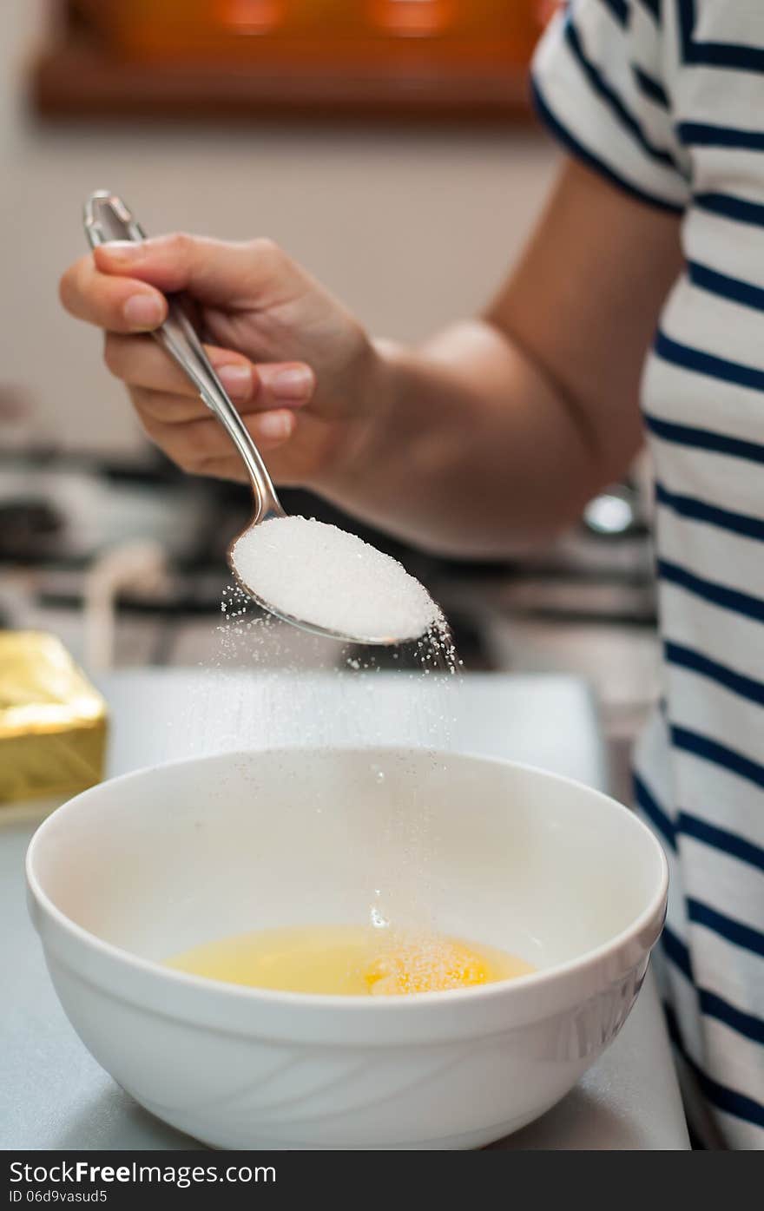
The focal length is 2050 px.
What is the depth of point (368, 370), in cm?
79.9
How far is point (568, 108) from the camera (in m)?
0.84
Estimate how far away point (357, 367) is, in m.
0.79
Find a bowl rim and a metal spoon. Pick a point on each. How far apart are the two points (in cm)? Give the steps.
Bowl rim: pixel (353, 1002), depth ≈ 49.3 cm
Metal spoon: pixel (211, 392), depth ≈ 71.0 cm
Difference in the image plane ≈ 17.7 cm
Depth difference = 71.0 - 49.3 = 21.7 cm
Distance = √(difference in the image plane² + depth difference²) = √(17.7² + 21.7²) = 28.0 cm
